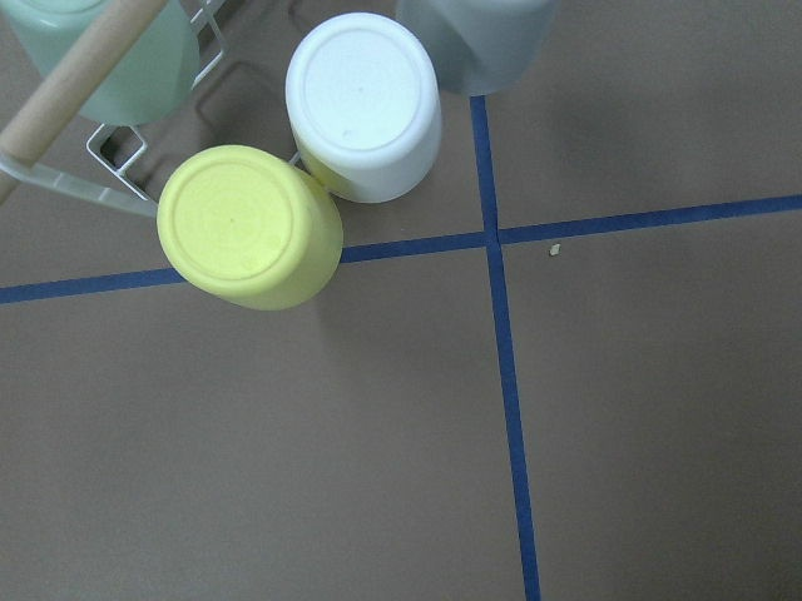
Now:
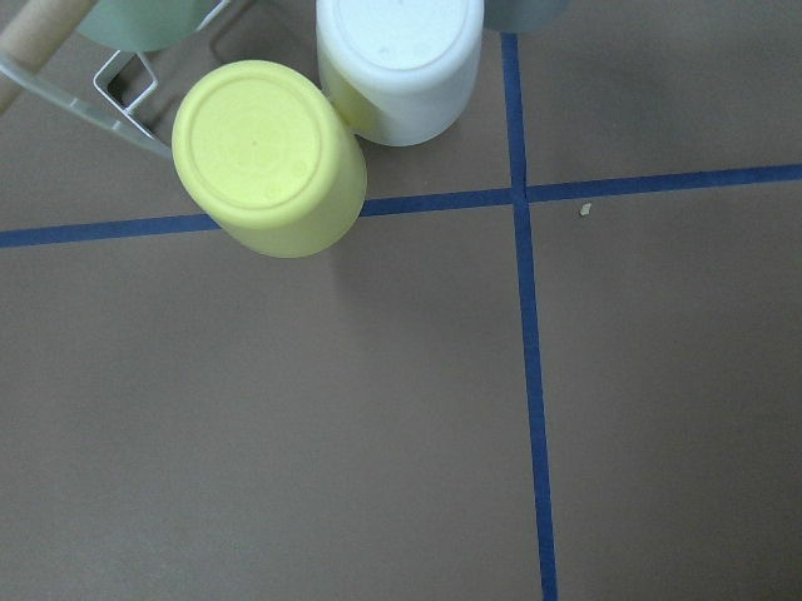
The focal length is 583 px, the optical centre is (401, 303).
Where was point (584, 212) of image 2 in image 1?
[554, 252]
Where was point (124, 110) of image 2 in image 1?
[116, 172]
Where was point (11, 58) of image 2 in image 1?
[10, 156]
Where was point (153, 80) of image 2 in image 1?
[143, 143]
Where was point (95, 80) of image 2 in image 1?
[88, 144]
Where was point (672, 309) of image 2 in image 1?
[642, 341]
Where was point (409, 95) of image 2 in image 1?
[372, 170]
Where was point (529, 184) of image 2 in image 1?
[500, 227]
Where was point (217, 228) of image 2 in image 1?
hidden
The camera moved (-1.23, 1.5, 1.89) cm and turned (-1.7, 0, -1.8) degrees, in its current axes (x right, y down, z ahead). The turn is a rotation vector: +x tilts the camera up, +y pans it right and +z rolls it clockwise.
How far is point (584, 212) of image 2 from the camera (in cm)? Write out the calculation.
Match in image 1: (554, 252)
Lens distortion: small
Corrected for the turn = (554, 252) rotated by (1.7, 0, 1.8) degrees = (556, 239)
Disparity in x = 556 − 584 = -28 px
Pixels from centre = 556 − 401 = 155 px
Depth = (focal length × move right − pixels from centre × move ahead) / disparity = (583 × (-1.23) − 155 × 1.89) / (-28) = (-717.09 − 292.95) / (-28) = -1010.04 / (-28) = 36.1 cm
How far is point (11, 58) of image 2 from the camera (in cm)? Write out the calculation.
Match in image 1: (10, 156)
Lens distortion: small
Corrected for the turn = (10, 156) rotated by (1.7, 0, 1.8) degrees = (12, 125)
Disparity in y = 125 − 58 = 67 px
Pixels from centre = 125 − 303 = -178 px
Depth = (focal length × move down − pixels from centre × move ahead) / disparity = (583 × 1.5 − (-178) × 1.89) / 67 = (874.5 − (-336.42)) / 67 = 1210.92 / 67 = 18.1 cm
